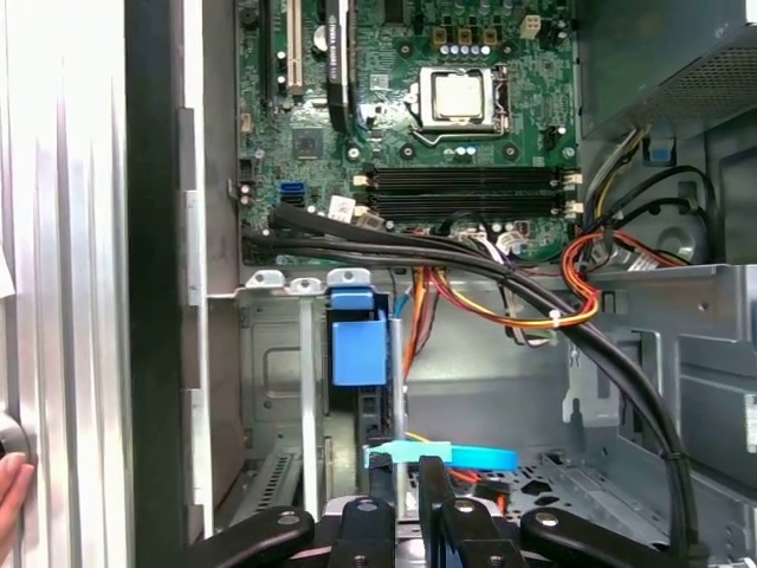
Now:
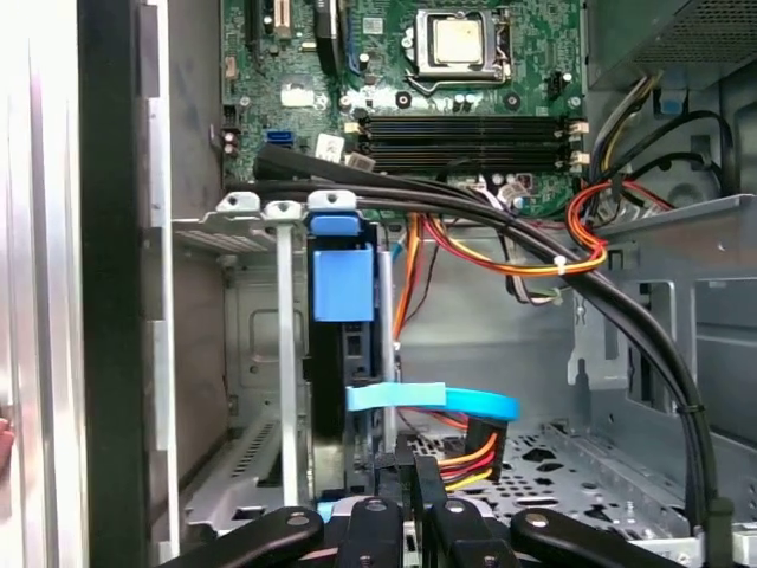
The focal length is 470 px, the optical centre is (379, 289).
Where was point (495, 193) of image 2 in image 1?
[494, 241]
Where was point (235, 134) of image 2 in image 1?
[251, 185]
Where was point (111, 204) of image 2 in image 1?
[155, 288]
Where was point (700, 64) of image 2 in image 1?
[685, 120]
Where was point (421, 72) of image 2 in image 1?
[425, 126]
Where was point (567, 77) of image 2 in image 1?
[561, 130]
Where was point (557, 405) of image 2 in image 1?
[554, 436]
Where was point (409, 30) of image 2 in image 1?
[414, 86]
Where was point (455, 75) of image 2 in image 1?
[457, 128]
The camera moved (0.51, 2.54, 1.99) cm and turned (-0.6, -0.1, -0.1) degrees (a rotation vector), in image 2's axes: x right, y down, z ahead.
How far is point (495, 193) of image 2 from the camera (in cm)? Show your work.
In image 1: (494, 241)
Lens distortion: small
With the camera's turn undone = (494, 241) rotated by (0.6, 0.1, 0.1) degrees = (495, 236)
Shift in y = 236 - 193 = 43 px
Pixels from centre = 236 - 289 = -53 px
Depth = (focal length * move down - pixels from centre * move ahead) / shift = (470 * 2.54 - (-53) * 1.99) / 43 = (1193.8 - (-105.47)) / 43 = 1299.27 / 43 = 30.2 cm
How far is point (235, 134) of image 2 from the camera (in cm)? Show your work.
In image 1: (251, 185)
Lens distortion: small
With the camera's turn undone = (251, 185) rotated by (0.6, 0.1, 0.1) degrees = (252, 180)
Shift in y = 180 - 134 = 46 px
Pixels from centre = 180 - 289 = -109 px
Depth = (focal length * move down - pixels from centre * move ahead) / shift = (470 * 2.54 - (-109) * 1.99) / 46 = (1193.8 - (-216.91)) / 46 = 1410.71 / 46 = 30.7 cm
